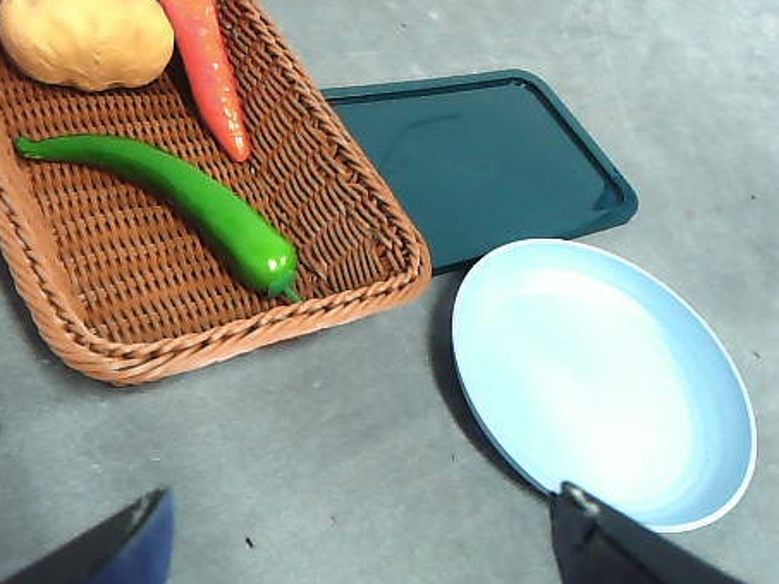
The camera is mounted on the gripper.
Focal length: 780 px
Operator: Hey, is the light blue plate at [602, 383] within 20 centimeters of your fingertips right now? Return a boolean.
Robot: False
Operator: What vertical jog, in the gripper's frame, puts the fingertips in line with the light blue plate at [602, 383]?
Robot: Down: 11.5 centimeters
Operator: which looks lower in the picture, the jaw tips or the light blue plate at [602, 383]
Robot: The jaw tips
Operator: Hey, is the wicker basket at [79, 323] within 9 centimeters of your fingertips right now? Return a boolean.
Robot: False
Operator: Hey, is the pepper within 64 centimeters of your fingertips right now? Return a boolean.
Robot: True
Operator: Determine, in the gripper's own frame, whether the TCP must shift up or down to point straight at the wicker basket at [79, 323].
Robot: Down
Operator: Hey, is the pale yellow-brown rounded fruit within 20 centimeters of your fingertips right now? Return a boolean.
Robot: False
